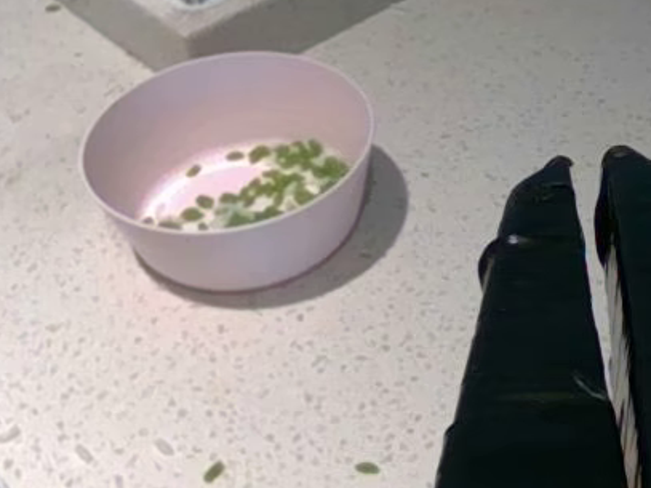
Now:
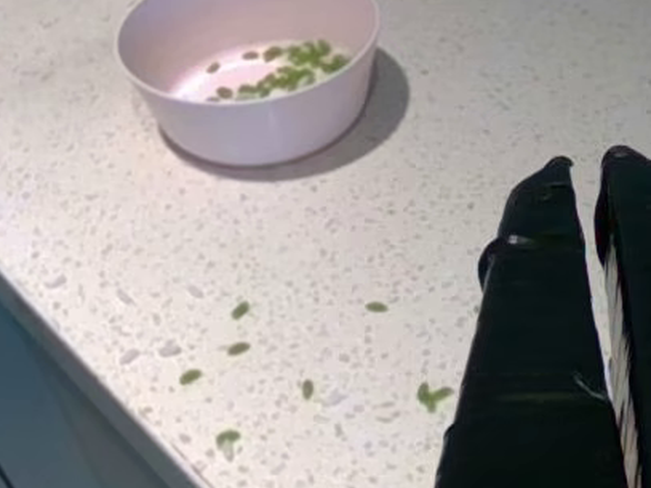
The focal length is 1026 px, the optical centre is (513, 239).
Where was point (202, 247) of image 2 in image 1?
[173, 391]
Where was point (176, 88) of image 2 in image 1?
[151, 199]
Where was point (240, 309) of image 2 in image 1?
[214, 470]
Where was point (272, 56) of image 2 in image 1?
[258, 157]
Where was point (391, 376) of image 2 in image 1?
out of view
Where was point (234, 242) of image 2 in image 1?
[209, 385]
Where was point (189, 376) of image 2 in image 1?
out of view
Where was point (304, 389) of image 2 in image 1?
out of view
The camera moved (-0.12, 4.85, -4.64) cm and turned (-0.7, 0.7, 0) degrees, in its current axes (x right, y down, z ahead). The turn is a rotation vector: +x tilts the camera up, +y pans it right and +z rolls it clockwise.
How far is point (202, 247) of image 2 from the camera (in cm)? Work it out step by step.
Same point in image 1: (173, 391)
Lens distortion: small
Corrected for the turn = (173, 391) rotated by (0.7, -0.7, 0) degrees = (160, 379)
Shift in y = 379 - 247 = 132 px
Pixels from centre = 379 - 239 = 140 px
Depth = (focal length * move down - pixels from centre * move ahead) / shift = (1026 * 4.85 - 140 * (-4.64)) / 132 = (4976.1 - (-649.6)) / 132 = 5625.7 / 132 = 42.6 cm
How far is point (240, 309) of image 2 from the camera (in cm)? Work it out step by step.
Same point in image 1: (214, 470)
Lens distortion: small
Corrected for the turn = (214, 470) rotated by (0.7, -0.7, 0) degrees = (201, 458)
Shift in y = 458 - 309 = 149 px
Pixels from centre = 458 - 239 = 219 px
Depth = (focal length * move down - pixels from centre * move ahead) / shift = (1026 * 4.85 - 219 * (-4.64)) / 149 = (4976.1 - (-1016.16)) / 149 = 5992.26 / 149 = 40.2 cm
